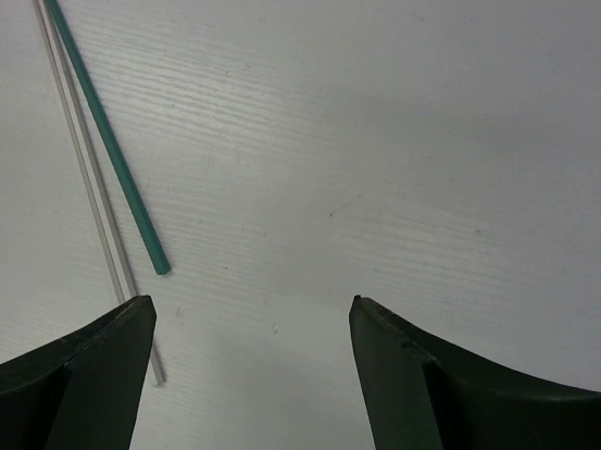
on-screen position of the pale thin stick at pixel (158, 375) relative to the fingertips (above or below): below
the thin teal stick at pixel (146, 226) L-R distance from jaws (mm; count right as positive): -57
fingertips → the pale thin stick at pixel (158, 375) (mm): 113
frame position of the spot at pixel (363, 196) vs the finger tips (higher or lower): higher
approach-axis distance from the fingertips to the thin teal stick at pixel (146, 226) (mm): 78
